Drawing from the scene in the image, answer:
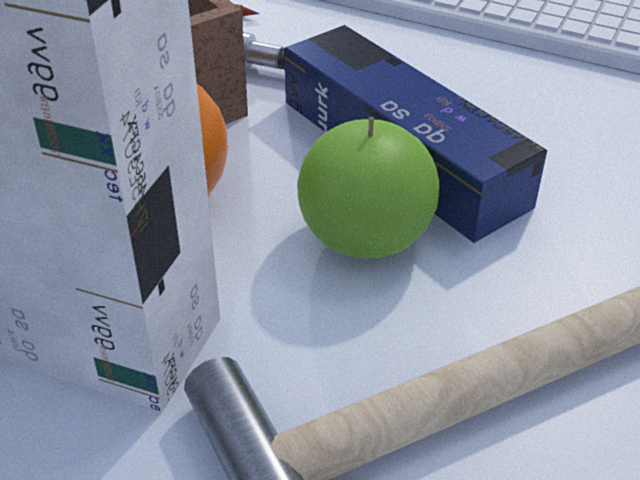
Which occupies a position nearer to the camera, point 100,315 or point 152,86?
point 152,86

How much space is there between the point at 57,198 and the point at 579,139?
13.75 inches

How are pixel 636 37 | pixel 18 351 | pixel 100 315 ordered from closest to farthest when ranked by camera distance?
pixel 100 315, pixel 18 351, pixel 636 37

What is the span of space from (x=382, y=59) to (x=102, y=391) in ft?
0.876

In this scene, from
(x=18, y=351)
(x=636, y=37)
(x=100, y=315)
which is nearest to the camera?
(x=100, y=315)

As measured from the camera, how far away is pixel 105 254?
0.341 meters

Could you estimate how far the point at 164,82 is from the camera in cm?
32.6

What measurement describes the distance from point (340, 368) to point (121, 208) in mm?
146

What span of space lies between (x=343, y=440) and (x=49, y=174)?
0.155 metres

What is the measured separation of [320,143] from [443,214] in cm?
8.9

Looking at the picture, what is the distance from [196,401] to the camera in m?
0.380

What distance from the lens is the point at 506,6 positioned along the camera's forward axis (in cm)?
65.4

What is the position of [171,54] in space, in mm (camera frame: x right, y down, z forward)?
(-54, -68, 326)

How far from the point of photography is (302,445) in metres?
0.357

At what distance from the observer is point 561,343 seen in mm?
399

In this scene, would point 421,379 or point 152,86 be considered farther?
point 421,379

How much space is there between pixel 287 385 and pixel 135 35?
0.600ft

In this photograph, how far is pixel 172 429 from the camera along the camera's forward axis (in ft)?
1.289

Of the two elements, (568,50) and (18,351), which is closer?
(18,351)

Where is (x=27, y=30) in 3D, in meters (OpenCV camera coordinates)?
(-0.093, -0.066, 0.282)

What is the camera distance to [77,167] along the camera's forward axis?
1.034 ft

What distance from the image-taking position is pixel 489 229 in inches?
19.16

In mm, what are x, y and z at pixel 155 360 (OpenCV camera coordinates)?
(-70, 51, 378)
